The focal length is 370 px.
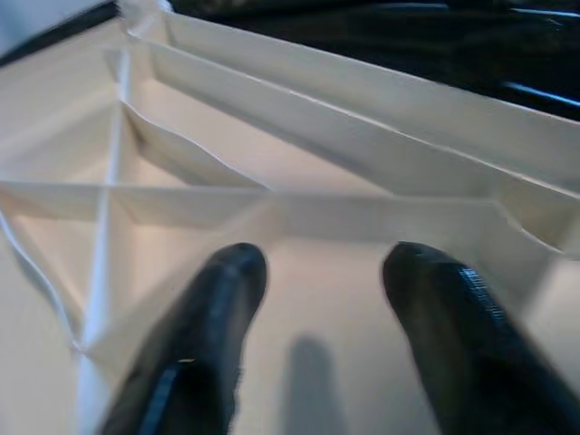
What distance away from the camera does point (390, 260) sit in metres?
0.10

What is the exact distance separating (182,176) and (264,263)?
0.408ft

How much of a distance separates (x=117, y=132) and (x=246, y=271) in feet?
0.58

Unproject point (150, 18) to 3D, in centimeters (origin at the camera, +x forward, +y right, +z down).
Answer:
(29.3, -11.4, -16.1)

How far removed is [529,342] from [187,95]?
26.5cm

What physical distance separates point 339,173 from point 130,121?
143mm

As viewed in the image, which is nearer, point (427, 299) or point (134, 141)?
point (427, 299)

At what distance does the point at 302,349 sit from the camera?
118 mm

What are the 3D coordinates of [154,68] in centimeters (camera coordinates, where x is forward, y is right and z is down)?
(28.7, -10.9, -11.8)

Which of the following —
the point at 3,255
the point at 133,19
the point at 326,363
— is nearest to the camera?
the point at 326,363

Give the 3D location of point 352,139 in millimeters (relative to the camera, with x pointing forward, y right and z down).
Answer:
(172, 28, -37)

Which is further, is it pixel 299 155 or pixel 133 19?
pixel 133 19

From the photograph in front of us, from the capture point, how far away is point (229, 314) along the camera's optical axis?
0.07m

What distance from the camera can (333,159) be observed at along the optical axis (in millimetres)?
184

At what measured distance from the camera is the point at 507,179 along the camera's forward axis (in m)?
0.13

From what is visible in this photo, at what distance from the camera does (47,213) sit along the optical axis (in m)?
0.20

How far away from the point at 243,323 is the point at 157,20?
0.30m

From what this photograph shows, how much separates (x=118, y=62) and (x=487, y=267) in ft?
0.93

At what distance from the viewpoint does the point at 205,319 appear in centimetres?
6.4

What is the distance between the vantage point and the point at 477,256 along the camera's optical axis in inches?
5.25

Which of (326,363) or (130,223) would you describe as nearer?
(326,363)

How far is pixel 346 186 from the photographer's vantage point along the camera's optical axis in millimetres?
172

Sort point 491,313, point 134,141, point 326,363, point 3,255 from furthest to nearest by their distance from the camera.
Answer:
point 134,141, point 3,255, point 326,363, point 491,313
